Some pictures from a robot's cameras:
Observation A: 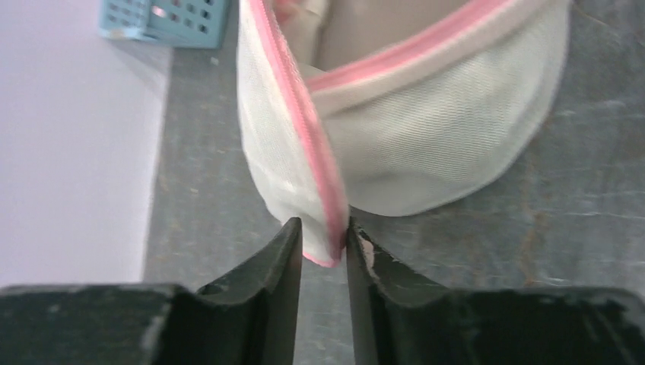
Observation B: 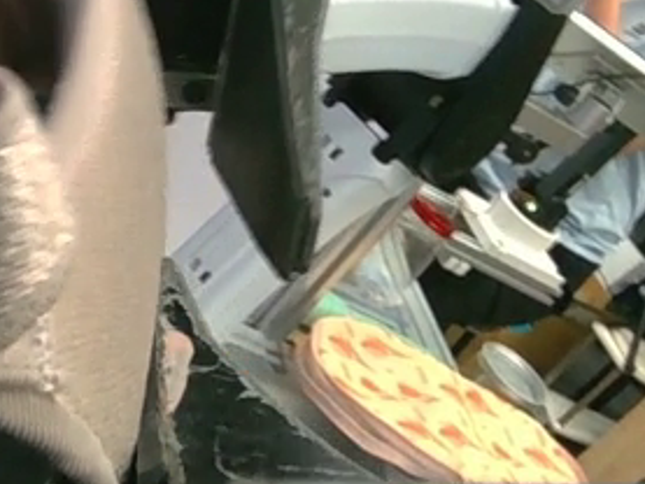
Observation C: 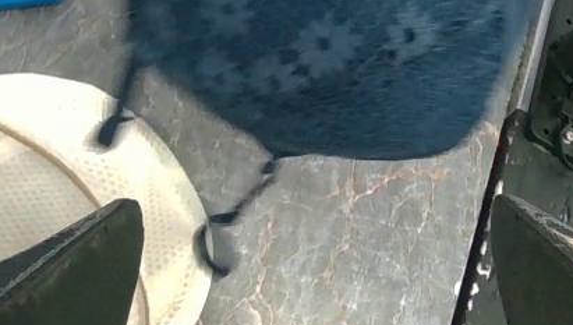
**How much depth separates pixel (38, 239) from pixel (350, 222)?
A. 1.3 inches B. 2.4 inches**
B. 2.4 inches

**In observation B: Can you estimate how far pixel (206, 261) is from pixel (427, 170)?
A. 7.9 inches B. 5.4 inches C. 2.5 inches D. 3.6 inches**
B. 5.4 inches

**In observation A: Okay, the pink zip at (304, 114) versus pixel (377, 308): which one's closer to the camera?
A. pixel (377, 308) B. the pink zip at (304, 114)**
A. pixel (377, 308)

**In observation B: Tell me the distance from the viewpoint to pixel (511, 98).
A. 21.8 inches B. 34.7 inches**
A. 21.8 inches

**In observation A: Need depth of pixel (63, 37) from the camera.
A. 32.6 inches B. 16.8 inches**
B. 16.8 inches

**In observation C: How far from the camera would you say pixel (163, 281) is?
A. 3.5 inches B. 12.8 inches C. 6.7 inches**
B. 12.8 inches

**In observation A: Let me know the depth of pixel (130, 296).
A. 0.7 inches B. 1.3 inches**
B. 1.3 inches

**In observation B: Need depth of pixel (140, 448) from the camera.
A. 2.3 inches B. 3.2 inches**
B. 3.2 inches

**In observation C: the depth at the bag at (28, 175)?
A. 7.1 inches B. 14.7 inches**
B. 14.7 inches

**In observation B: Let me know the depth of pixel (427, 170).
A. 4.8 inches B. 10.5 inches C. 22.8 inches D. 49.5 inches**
C. 22.8 inches

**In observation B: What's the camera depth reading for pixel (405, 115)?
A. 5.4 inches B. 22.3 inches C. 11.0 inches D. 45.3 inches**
B. 22.3 inches

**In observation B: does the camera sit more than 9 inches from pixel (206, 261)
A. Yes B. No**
A. Yes

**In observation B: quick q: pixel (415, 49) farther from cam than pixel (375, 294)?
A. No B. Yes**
A. No

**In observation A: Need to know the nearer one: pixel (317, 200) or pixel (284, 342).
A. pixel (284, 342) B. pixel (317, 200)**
A. pixel (284, 342)

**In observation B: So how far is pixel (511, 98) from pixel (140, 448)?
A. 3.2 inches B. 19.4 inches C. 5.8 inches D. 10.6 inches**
B. 19.4 inches

